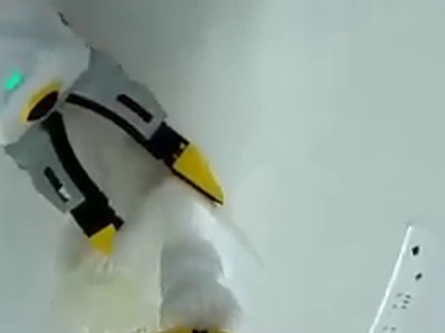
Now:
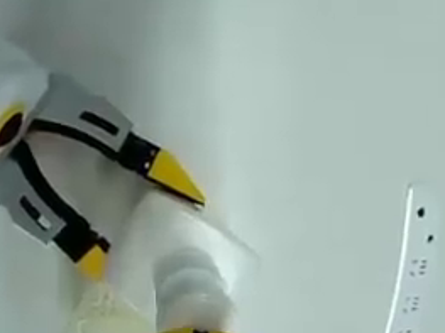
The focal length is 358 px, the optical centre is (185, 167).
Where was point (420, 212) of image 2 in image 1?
[414, 249]
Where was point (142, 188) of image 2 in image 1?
[162, 174]
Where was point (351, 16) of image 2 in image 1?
[393, 50]
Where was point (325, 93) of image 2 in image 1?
[353, 120]
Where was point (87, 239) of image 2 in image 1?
[103, 215]
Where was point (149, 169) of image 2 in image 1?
[175, 161]
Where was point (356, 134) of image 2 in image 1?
[373, 164]
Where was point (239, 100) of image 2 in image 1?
[272, 110]
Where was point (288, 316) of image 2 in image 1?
[272, 321]
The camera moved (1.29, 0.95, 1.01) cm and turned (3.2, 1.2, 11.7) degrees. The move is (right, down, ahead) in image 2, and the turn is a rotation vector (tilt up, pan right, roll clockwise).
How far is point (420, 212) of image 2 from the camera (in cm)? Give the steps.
In image 1: (414, 249)
Lens distortion: too large to triangulate
Estimated depth: about 30.0 cm
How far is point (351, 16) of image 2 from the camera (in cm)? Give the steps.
In image 1: (393, 50)
Lens distortion: too large to triangulate
Estimated depth: about 28.9 cm
